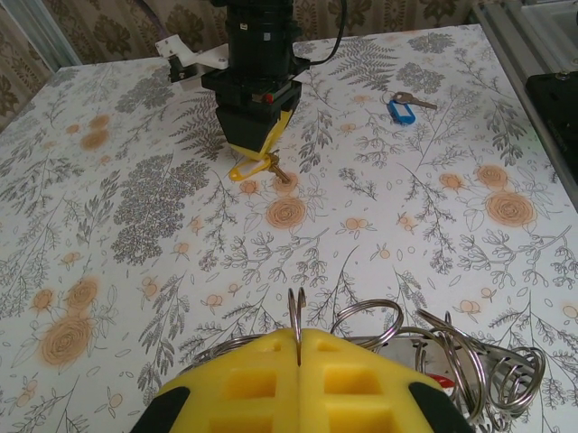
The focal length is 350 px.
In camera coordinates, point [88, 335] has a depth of 29.5 cm.
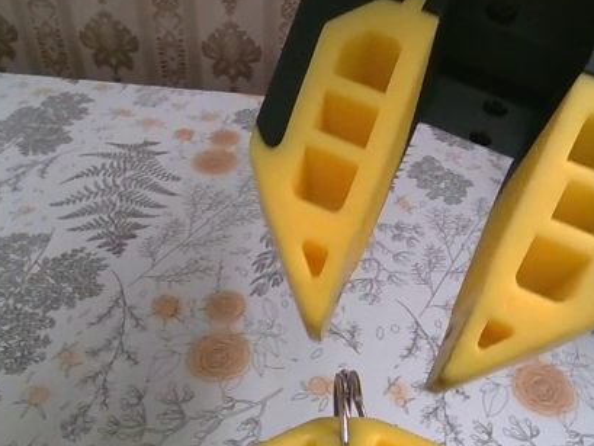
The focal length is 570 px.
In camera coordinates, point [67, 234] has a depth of 44.1 cm.
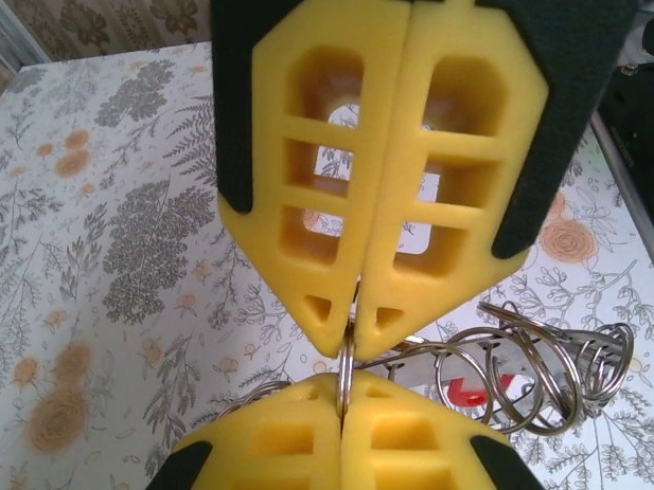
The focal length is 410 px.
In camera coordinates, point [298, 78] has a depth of 6.1 cm.
